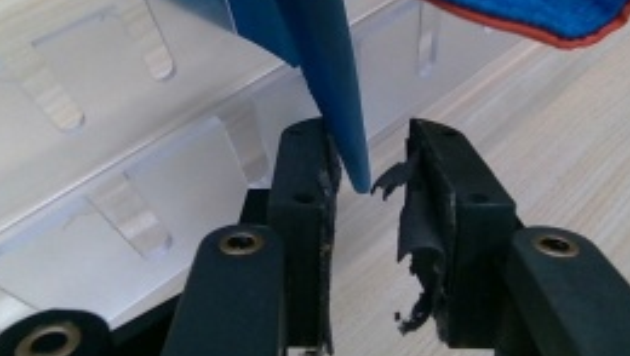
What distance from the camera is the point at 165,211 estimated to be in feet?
0.503

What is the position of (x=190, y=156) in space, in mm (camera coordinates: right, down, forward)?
(-34, -6, 144)

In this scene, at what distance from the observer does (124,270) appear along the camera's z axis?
16.0 cm

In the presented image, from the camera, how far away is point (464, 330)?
81mm

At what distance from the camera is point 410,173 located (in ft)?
0.345

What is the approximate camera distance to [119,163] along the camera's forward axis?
215 mm

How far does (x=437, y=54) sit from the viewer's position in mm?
200

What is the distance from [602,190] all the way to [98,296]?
0.603ft

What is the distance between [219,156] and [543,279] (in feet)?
0.346

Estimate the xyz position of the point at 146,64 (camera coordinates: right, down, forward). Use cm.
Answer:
(-6.3, -4.3, 19.5)

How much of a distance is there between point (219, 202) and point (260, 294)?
107 mm

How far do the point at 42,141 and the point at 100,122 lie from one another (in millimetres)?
21

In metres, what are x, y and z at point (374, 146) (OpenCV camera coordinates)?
(0.024, -0.013, 0.217)

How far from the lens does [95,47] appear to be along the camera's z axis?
0.582 feet

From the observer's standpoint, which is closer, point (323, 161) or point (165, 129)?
point (323, 161)

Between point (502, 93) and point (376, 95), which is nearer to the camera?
point (376, 95)

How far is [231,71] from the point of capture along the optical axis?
22.5 centimetres

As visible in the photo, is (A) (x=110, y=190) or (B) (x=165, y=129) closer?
(A) (x=110, y=190)

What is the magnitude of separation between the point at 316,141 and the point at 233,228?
0.098 ft

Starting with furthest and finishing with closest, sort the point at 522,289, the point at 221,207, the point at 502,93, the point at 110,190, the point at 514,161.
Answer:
the point at 502,93 > the point at 514,161 > the point at 221,207 > the point at 110,190 > the point at 522,289

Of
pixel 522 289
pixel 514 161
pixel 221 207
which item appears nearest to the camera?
pixel 522 289

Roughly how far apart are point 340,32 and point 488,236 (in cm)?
3.8

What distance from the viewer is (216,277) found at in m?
0.067
